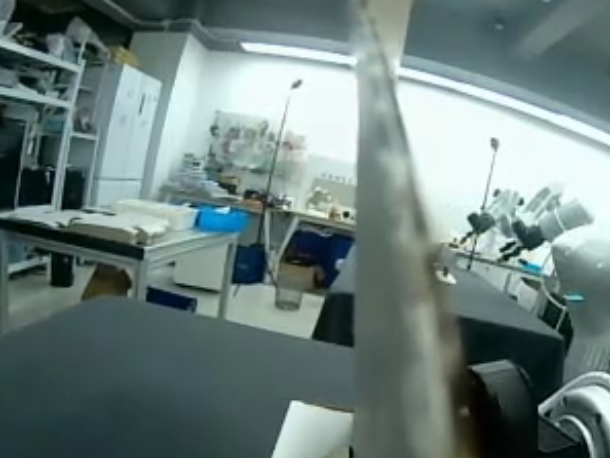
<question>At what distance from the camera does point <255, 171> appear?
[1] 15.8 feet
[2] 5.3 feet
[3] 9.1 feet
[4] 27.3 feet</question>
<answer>1</answer>
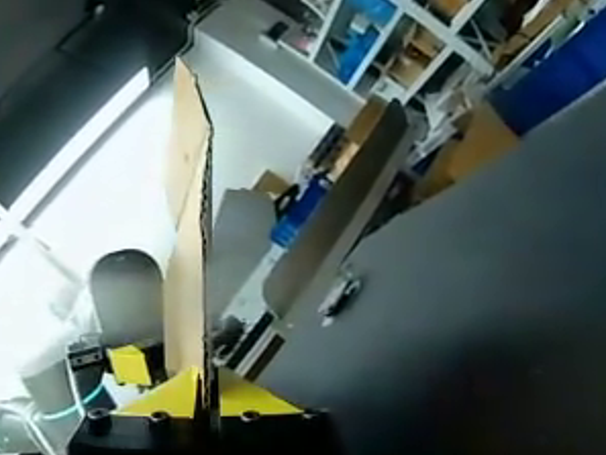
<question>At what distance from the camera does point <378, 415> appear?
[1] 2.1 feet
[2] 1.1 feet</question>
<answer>2</answer>
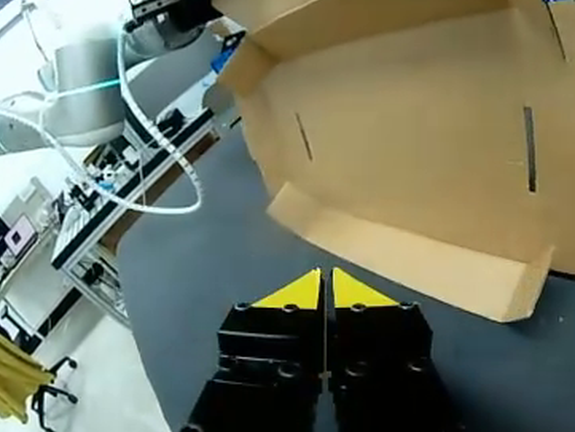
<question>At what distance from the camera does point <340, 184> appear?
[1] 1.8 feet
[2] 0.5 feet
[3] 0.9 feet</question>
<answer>3</answer>
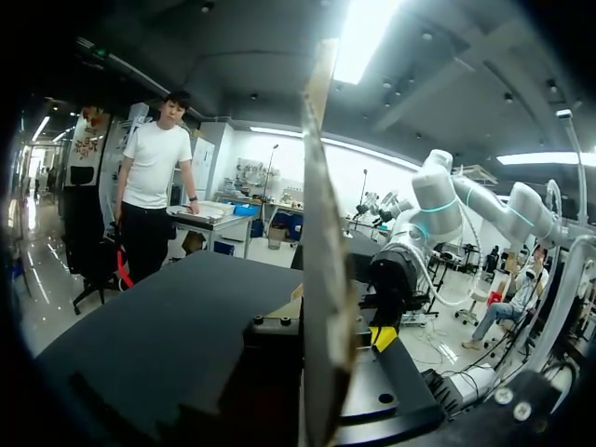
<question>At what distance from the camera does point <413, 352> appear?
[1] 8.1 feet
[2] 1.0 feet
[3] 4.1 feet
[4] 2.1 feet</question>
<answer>3</answer>
